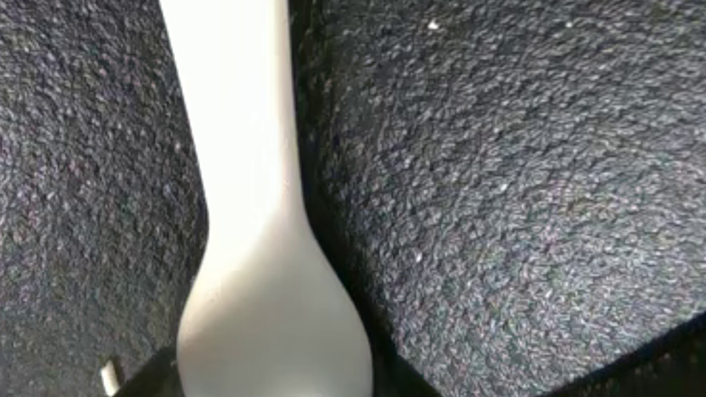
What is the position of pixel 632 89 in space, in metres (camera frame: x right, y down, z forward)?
(0.035, -0.014, 0.082)

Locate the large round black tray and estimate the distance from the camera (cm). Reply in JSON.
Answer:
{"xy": [589, 79], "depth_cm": 8.1}

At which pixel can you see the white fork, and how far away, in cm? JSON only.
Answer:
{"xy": [225, 98], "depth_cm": 7.6}

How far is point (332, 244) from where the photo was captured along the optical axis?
0.297 ft

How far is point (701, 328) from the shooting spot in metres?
0.101

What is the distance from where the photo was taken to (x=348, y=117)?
3.19 inches

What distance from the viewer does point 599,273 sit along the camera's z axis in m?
0.096

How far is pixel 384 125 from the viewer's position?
0.269 feet

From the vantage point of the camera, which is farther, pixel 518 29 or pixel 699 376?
pixel 699 376

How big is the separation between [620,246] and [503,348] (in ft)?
0.076

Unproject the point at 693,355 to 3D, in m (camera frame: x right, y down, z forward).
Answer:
(0.051, 0.024, 0.103)

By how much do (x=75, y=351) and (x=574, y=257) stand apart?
77mm

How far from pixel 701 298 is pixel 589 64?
1.65 inches

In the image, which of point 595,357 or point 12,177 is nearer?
point 12,177

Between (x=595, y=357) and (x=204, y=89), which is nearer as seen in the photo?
(x=204, y=89)

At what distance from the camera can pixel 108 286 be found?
91mm

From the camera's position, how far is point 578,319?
3.91 inches

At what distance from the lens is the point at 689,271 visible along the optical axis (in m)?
0.096

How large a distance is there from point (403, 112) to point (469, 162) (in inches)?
0.45
